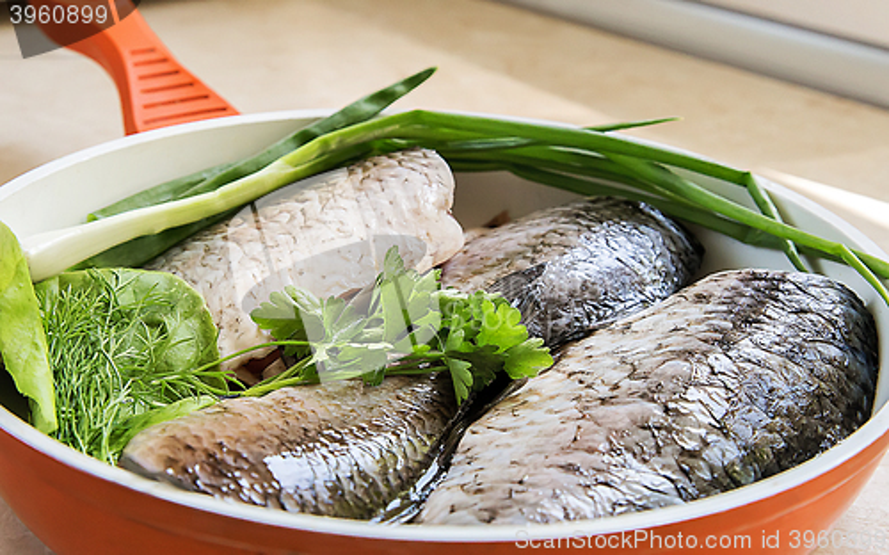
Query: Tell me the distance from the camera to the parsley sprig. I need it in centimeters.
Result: Maybe 36.3 centimetres.
